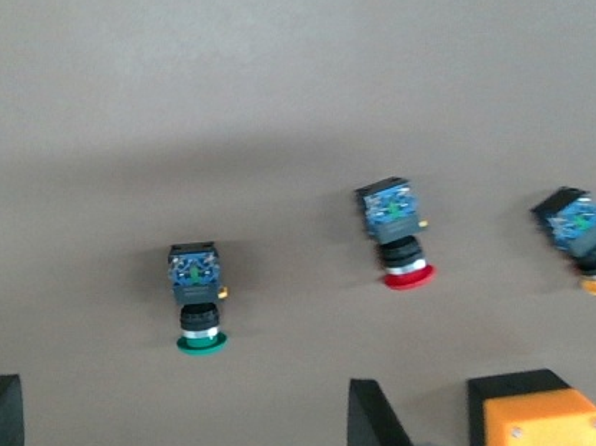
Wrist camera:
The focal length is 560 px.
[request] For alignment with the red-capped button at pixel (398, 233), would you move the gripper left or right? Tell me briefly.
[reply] From what I can see, right.
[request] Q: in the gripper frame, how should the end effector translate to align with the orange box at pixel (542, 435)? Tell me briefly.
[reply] Shift it 9.4 inches to the right and 5.5 inches down.
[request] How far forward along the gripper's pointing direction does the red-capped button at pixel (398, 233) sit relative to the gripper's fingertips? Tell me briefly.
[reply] Approximately 9.1 inches.
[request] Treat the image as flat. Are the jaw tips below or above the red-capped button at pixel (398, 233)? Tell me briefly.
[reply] In the image, the jaw tips are below the red-capped button at pixel (398, 233).
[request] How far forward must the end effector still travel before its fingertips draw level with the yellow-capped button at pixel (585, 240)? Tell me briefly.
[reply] Something like 9.4 inches.
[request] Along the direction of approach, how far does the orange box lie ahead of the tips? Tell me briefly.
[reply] Around 8.4 inches to go.
